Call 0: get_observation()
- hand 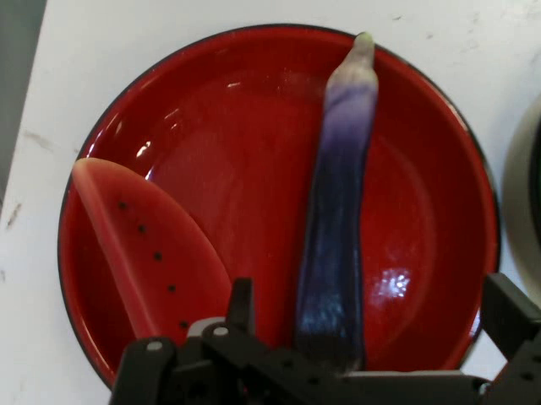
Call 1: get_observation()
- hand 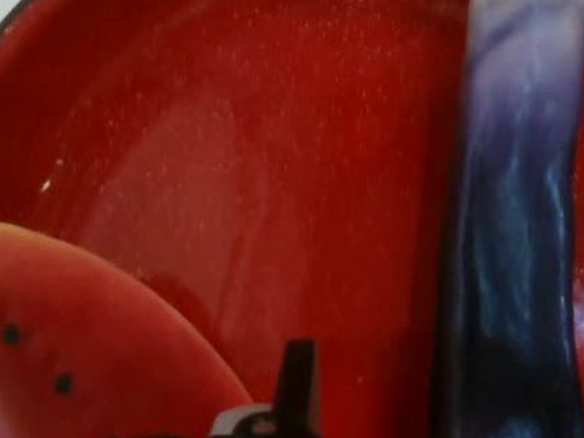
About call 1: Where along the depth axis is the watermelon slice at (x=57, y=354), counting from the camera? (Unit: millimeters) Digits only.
181

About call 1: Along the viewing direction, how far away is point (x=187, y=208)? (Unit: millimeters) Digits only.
244

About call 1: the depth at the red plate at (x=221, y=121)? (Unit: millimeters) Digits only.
245

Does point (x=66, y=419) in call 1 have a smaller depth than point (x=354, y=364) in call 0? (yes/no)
yes

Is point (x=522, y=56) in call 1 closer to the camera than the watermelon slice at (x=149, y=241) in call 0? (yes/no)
yes

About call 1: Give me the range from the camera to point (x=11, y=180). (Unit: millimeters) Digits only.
239

